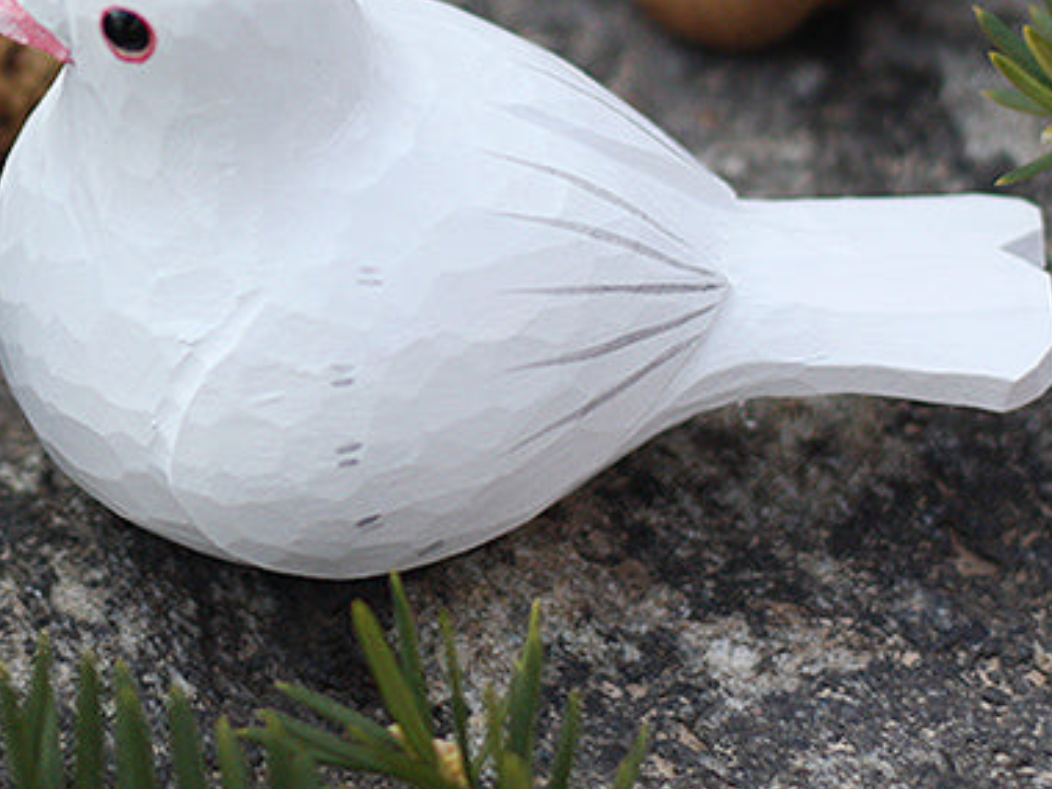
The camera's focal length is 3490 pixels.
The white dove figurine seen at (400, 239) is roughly 50 millimetres across.
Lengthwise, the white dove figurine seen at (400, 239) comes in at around 91 millimetres.
